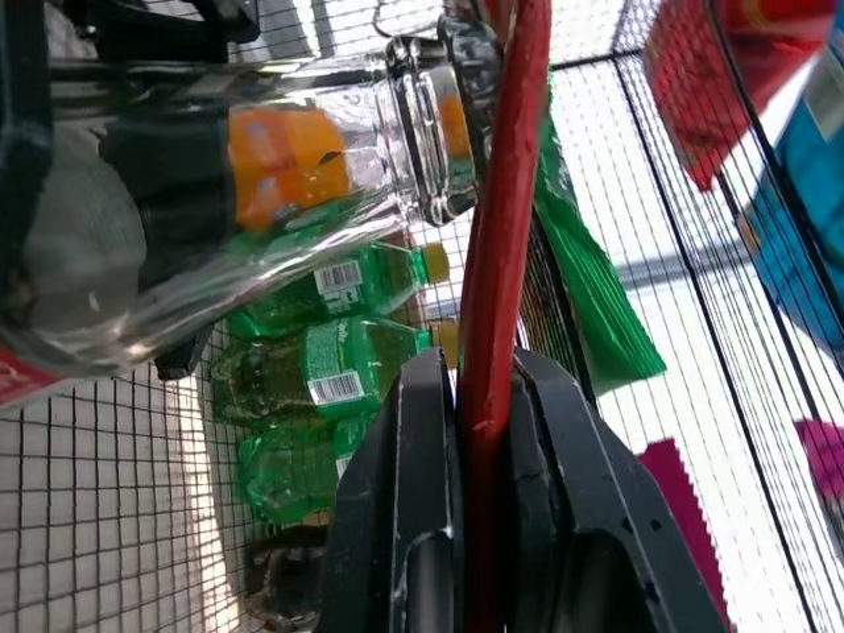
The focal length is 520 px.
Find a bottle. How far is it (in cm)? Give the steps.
Position in the image: (332, 369)
Endpoints: (326, 323), (346, 416)
Apparent span = √((346 - 326)² + (416 - 323)²) = 95 px
True span ≈ 6.3 cm
Depth = focal length · true span / apparent span = 520 · 6.3 / 95 = 34.5 cm
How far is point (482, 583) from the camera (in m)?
0.065
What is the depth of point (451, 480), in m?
0.063
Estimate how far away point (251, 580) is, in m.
0.326
